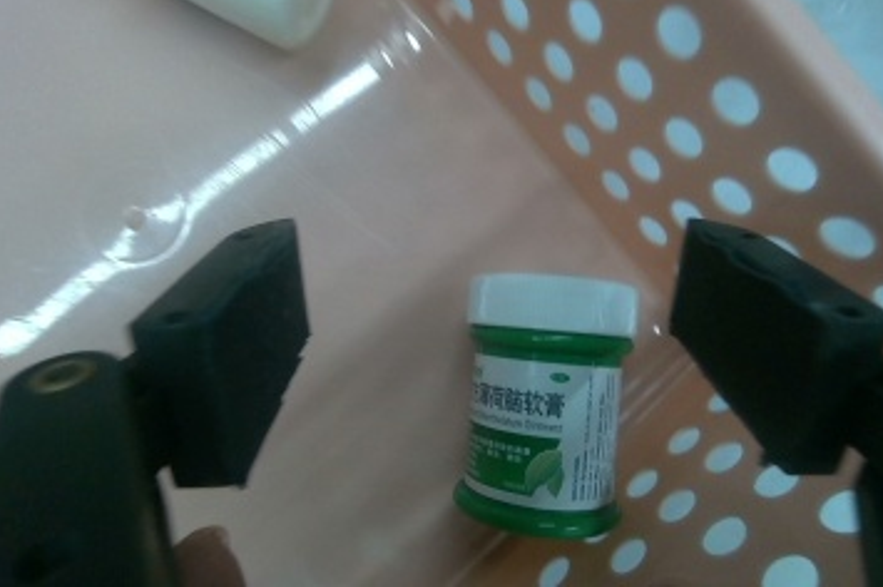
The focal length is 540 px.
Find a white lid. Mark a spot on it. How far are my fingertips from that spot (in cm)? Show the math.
Where the fingertips would meet: at (487, 265), depth: about 10.8 cm
White lid: at (553, 304), depth: about 11.2 cm
Ahead = object depth - fingertip depth = 11.2 - 10.8 = 0.4 cm
Right of the fingertips: about 1.4 cm
Down from the fingertips: about 0.8 cm
Total distance = sqrt(ahead^2 + right^2 + down^2) = sqrt(0.4^2 + 1.4^2 + 0.8^2) = 1.7 cm
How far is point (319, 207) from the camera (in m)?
0.147
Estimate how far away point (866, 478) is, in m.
0.069
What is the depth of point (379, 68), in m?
0.151
